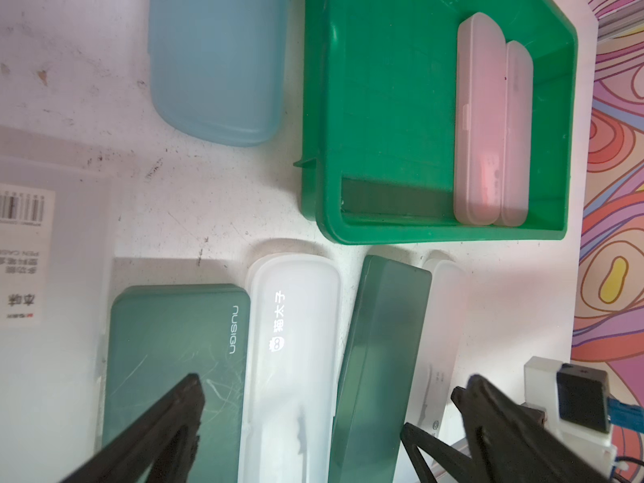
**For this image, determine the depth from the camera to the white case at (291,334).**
19.2 centimeters

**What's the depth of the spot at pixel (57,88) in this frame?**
13.7 centimeters

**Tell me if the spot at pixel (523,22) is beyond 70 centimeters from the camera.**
nope

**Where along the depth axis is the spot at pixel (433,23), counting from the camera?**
26.9 centimeters

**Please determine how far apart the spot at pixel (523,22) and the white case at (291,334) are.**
39.4 centimeters

